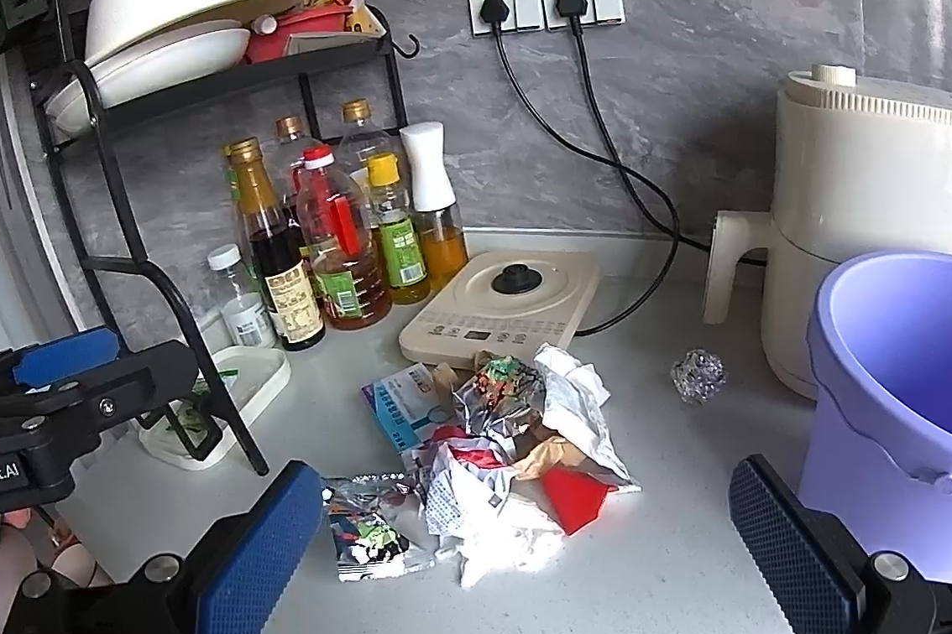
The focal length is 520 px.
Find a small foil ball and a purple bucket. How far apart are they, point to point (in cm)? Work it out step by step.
Small foil ball: pixel (698, 376), depth: about 39.6 cm
Purple bucket: pixel (918, 349), depth: about 27.6 cm
Offset across the image: about 13.1 cm
Depth offset = 39.6 - 27.6 = 12.0 cm
Distance = sqrt(offset across the image^2 + depth offset^2) = sqrt(13.1^2 + 12.0^2) = 17.8 cm
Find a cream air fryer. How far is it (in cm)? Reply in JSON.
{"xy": [881, 163], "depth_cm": 26.9}
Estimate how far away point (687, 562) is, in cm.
29.1
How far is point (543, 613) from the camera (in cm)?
27.5
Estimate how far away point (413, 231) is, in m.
0.609
